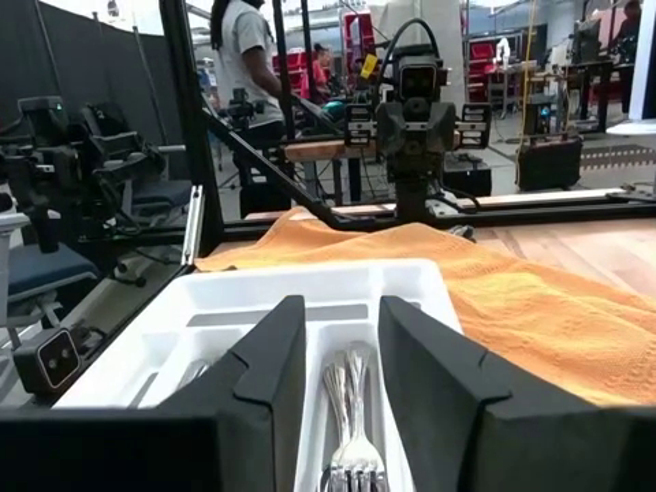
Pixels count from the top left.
At what distance from the camera does the point at (526,346) appear (metres)? Answer: 0.41 metres
Guess how far the point at (573,164) is from the lens. In metres, please. Answer: 3.89 metres
Estimate depth: the point at (148,79). In metres, please. Answer: 3.85 metres
Guess how far the point at (606,21) is from the lens. In metres, please. Answer: 4.91 metres
camera to the point at (440,287) distance pls
In metres, please. Answer: 0.44 metres
Note to self: check how much farther the point at (157,66) is from the camera than the point at (64,360). In metres, please. Answer: 3.20 metres
Could you work out the distance between the point at (440,287) and the point at (148,79) (metres)? Answer: 4.11 metres
